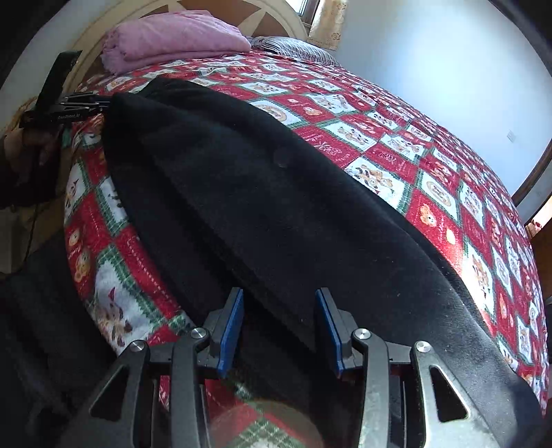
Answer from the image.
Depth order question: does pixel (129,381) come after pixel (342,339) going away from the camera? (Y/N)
N
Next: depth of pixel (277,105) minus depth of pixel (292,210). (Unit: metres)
0.131 m
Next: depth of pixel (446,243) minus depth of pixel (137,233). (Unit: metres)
0.041 m
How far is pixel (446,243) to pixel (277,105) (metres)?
0.298 m
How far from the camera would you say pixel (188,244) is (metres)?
0.139 m
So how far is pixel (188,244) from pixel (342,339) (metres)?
0.115 m
